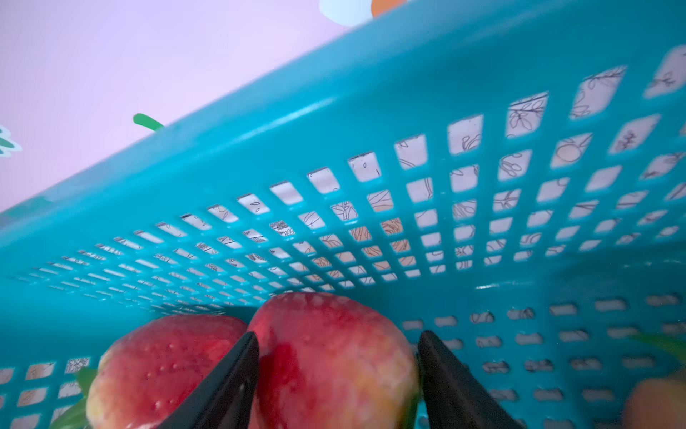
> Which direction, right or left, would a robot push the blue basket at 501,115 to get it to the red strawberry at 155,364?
left
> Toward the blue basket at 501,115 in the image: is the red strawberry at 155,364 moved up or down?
up
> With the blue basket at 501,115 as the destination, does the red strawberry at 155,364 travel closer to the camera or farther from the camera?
closer
